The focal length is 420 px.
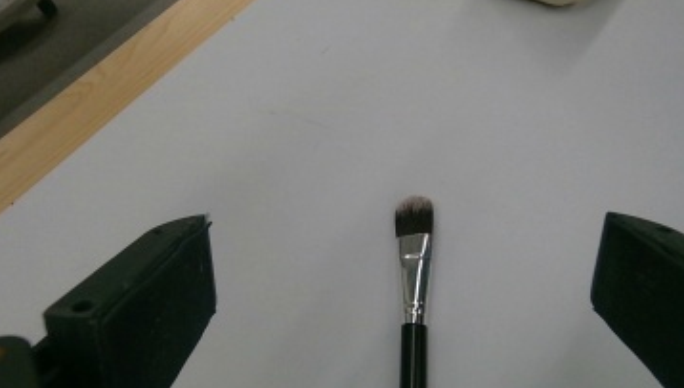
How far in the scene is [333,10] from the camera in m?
0.321

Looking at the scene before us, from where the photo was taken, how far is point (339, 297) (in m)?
0.209

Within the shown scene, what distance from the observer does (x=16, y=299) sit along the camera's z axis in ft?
0.793

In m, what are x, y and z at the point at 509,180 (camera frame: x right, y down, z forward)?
(0.092, -0.007, 0.224)

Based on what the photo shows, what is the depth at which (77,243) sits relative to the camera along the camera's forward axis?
0.254 metres

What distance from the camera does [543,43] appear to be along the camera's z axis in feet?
0.881

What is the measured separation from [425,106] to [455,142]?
0.110ft

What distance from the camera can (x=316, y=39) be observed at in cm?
30.8

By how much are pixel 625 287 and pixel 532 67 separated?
0.690ft

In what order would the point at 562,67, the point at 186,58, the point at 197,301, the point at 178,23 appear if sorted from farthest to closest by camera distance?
the point at 178,23, the point at 186,58, the point at 562,67, the point at 197,301

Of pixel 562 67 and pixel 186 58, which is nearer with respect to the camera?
pixel 562 67

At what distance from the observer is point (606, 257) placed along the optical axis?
9.0 centimetres

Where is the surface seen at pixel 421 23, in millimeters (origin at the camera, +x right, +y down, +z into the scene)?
(57, -121, 297)

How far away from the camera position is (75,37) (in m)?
1.438

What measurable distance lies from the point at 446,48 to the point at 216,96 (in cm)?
16.1

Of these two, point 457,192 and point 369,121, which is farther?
point 369,121

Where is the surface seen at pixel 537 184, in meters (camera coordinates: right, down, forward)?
(0.106, -0.005, 0.220)

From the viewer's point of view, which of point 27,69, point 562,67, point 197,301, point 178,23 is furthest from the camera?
point 27,69

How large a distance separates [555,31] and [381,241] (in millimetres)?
187

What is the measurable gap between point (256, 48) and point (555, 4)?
0.213 metres

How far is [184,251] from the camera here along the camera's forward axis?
81mm

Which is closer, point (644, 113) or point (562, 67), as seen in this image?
point (644, 113)

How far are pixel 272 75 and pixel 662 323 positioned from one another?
27.0cm
